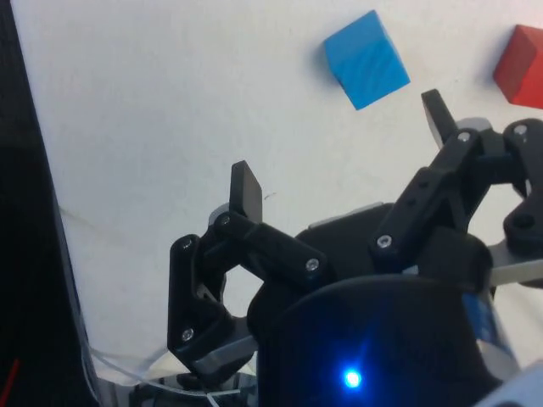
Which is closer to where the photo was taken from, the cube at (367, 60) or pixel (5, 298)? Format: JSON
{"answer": "cube at (367, 60)"}

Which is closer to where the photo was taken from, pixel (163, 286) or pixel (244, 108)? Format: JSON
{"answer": "pixel (244, 108)"}

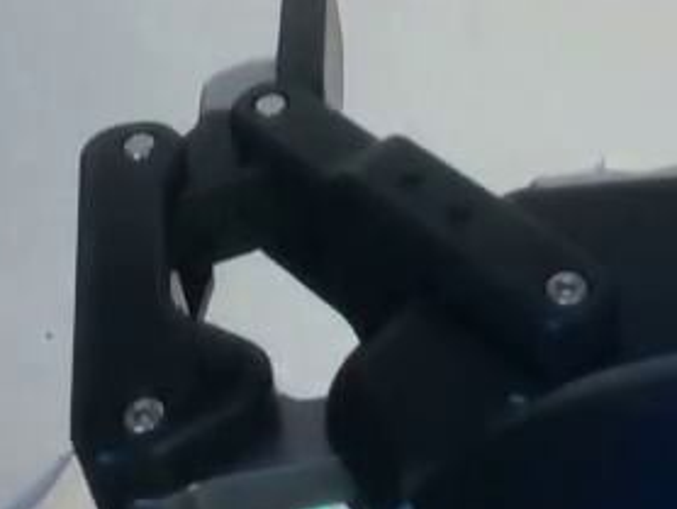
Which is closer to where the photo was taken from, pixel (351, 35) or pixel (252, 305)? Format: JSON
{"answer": "pixel (351, 35)"}

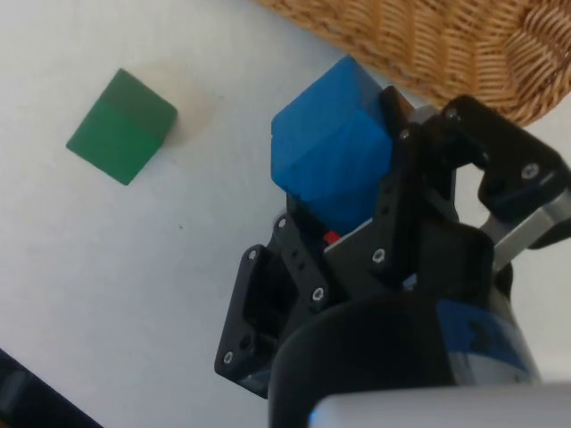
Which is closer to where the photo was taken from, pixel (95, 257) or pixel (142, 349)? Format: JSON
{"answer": "pixel (95, 257)"}

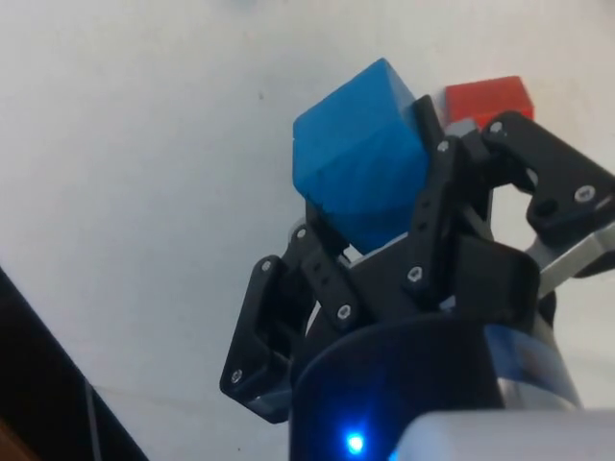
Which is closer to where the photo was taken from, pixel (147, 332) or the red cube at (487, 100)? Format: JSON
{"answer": "red cube at (487, 100)"}

